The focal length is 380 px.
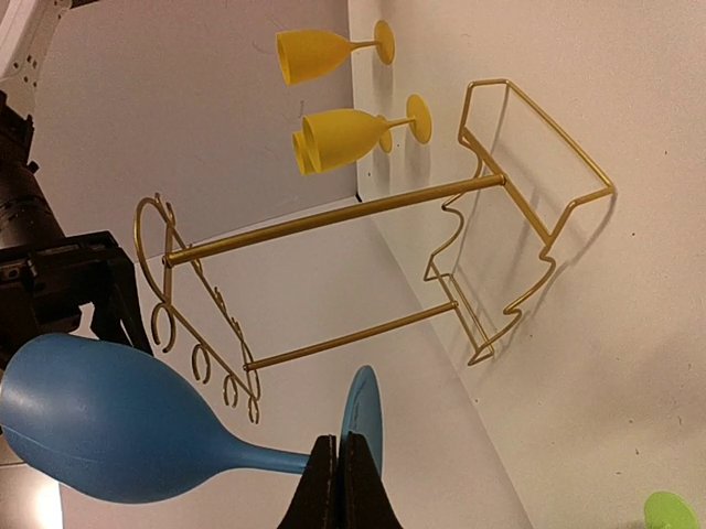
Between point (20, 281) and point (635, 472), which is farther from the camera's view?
point (635, 472)

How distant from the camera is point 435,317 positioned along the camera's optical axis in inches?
28.14

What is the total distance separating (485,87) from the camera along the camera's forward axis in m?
0.345

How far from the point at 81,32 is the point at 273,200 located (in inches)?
24.86

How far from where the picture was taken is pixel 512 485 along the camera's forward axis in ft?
1.765

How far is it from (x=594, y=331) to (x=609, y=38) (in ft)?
0.823

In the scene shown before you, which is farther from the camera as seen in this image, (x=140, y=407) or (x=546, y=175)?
(x=546, y=175)

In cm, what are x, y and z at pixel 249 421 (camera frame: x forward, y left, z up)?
(67.2, 18.1, -32.0)

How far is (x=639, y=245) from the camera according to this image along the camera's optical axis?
0.722 feet

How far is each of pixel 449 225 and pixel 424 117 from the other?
16.2cm

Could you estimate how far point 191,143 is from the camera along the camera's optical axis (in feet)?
2.552

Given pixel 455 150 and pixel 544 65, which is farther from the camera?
pixel 455 150

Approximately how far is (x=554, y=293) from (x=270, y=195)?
0.770 m

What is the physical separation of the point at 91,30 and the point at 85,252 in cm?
62.6

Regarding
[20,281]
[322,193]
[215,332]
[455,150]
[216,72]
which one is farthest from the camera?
[322,193]

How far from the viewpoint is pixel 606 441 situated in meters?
0.288

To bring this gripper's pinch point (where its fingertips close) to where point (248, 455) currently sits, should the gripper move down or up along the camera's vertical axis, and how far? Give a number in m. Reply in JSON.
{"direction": "down", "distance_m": 0.019}

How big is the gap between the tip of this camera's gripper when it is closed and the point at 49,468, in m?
0.117

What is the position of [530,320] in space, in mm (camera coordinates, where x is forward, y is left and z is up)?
(395, -218, -72)

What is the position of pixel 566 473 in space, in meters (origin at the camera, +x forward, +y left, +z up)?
(0.366, -0.286, -0.275)

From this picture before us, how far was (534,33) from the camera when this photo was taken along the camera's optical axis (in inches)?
9.81

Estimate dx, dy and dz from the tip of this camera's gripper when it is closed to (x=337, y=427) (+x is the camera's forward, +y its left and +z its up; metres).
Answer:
(0.563, 0.010, -0.264)

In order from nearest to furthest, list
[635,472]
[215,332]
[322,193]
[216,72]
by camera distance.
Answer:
[635,472], [216,72], [215,332], [322,193]

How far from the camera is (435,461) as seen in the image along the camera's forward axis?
0.596 meters

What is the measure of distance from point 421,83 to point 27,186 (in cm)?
47.1

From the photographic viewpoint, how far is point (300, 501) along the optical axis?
0.062m

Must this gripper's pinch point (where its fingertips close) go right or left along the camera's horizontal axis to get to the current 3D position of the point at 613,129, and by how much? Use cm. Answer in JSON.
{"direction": "right", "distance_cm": 19.7}
